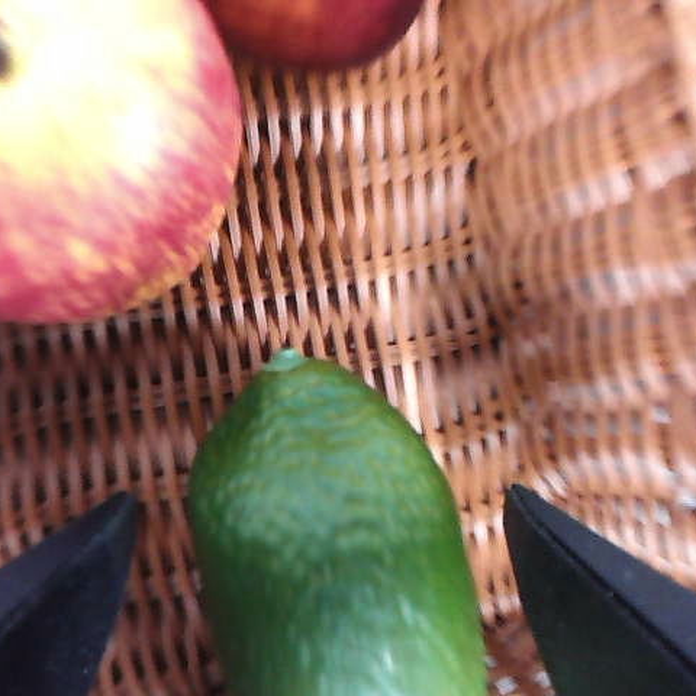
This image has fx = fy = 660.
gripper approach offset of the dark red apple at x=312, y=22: 3.2 cm
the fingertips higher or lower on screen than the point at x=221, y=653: higher
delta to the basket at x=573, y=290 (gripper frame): right 5.6 cm; up 3.1 cm; forward 4.0 cm
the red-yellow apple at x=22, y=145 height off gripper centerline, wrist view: up 6.5 cm
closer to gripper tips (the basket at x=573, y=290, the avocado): the avocado
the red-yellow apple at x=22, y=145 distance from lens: 9.3 cm
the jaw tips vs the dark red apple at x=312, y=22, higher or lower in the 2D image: lower
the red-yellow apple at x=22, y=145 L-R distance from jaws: left 4.3 cm
